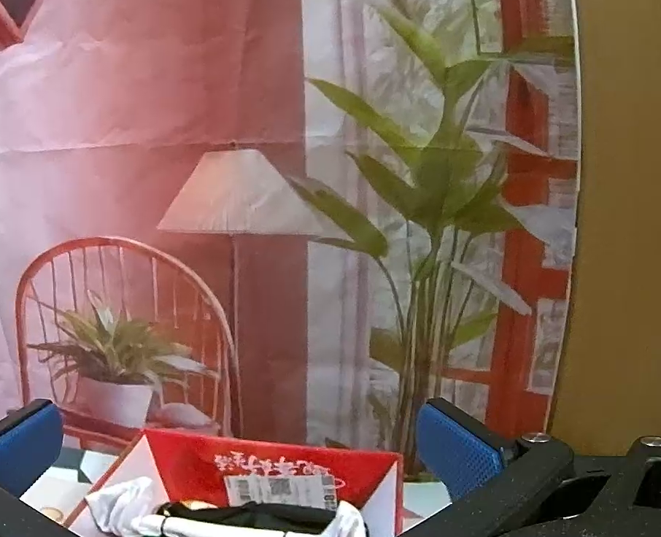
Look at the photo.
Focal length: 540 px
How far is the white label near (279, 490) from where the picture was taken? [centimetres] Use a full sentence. From the look of it, the white label near (279, 490) is 61.4 centimetres from the camera.
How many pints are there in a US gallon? There are 8 pints in a US gallon.
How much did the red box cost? I can't tell the price of the box from the photo.
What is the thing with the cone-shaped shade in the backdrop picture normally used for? Lighting a room.
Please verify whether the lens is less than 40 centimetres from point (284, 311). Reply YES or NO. NO
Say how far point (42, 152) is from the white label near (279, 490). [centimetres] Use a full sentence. The distance separating point (42, 152) and the white label near (279, 490) is roughly 64.4 centimetres.
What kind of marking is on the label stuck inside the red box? A printed barcode.
